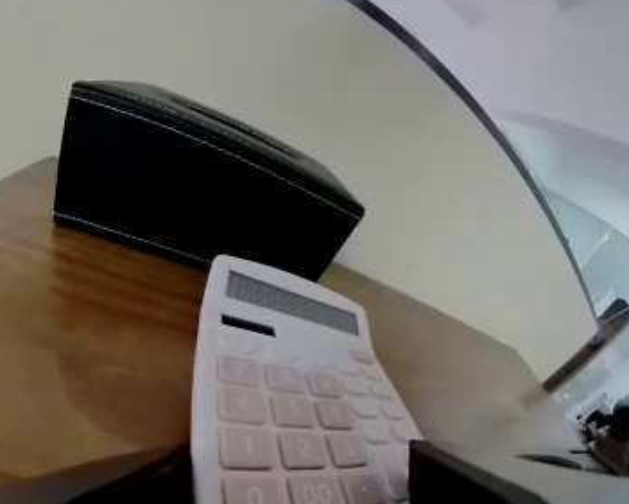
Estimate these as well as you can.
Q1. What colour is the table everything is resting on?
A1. The table is brown.

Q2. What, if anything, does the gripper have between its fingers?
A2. The gripper has a calculator between its fingers.

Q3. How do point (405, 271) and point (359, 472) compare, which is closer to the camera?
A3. point (359, 472)

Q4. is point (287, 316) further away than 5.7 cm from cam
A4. yes

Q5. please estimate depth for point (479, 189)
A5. 34.9 cm

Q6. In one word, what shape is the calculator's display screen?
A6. Rectangular

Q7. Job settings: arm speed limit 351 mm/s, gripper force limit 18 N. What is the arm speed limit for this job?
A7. The arm speed limit is 351 mm/s.

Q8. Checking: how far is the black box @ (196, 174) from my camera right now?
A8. 15.9 cm

